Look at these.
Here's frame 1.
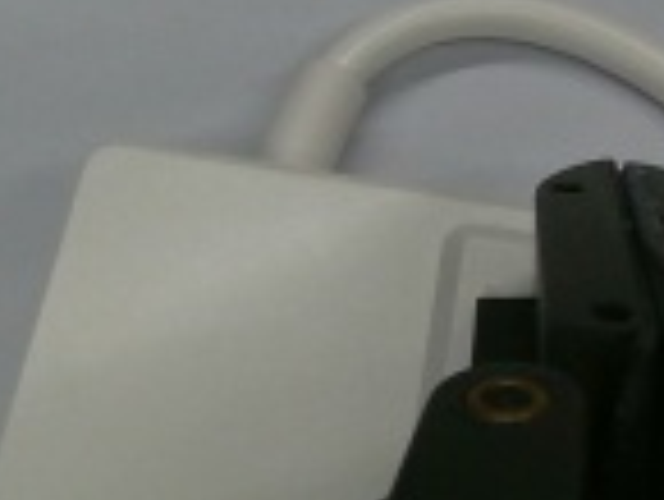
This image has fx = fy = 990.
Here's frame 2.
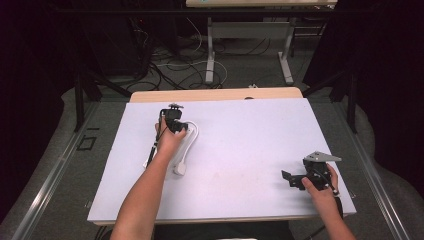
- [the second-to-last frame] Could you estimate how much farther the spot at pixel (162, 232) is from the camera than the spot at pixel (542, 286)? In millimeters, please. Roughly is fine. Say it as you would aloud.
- Thirty-three millimetres
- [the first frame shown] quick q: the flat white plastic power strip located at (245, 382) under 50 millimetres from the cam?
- No
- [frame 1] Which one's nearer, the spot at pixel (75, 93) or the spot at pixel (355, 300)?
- The spot at pixel (355, 300)
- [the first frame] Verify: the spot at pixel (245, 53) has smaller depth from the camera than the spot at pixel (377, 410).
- No
